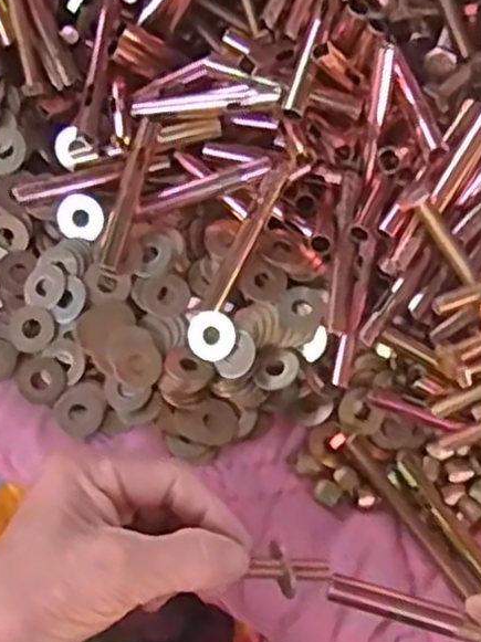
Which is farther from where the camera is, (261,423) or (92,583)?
(261,423)

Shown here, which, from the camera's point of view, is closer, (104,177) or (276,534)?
(276,534)

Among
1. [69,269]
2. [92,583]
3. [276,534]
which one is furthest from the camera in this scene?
[69,269]

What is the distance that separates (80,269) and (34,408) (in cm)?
7.7

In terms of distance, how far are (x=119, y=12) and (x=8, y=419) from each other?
0.752 ft

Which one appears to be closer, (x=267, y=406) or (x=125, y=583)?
(x=125, y=583)

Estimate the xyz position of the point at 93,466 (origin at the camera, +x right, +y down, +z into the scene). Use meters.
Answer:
(-0.056, 0.056, 0.312)

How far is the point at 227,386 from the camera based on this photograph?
1.380ft

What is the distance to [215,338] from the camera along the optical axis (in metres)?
0.424

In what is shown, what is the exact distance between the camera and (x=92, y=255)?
44.0cm

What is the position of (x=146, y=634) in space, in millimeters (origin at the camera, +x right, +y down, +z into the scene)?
(-47, 156, 398)

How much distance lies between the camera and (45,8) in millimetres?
457

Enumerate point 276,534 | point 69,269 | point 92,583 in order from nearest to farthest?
point 92,583 < point 276,534 < point 69,269

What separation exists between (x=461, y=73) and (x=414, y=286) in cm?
11.8

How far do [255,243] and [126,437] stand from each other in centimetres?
12.3

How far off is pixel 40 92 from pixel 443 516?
1.017 ft

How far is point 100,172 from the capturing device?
453mm

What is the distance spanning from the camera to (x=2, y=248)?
0.450 m

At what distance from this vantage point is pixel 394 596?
32.4cm

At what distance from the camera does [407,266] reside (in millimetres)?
413

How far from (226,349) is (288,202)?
0.089 metres

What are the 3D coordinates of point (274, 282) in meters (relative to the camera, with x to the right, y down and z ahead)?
(0.018, -0.020, 0.438)

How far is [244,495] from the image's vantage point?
40.6cm
